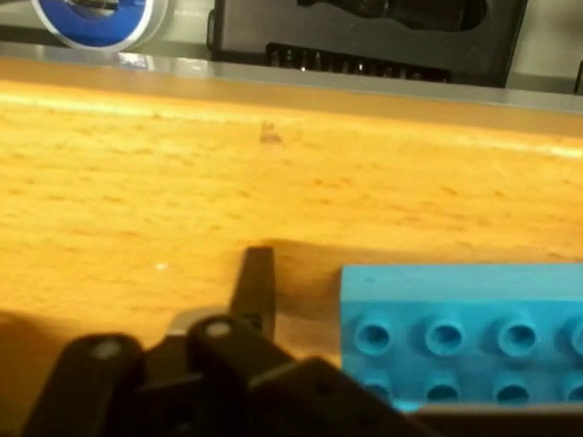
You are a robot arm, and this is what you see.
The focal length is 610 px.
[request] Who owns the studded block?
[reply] The photo can't tell.
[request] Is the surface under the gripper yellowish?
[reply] Yes, it is.
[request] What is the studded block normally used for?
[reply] It is normally used as a toy for building things by joining it to other blocks.
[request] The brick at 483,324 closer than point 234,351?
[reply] no
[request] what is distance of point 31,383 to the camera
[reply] 0.191 meters
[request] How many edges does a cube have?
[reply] A cube has twelve edges.
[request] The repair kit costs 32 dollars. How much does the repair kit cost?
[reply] 32 dollars.
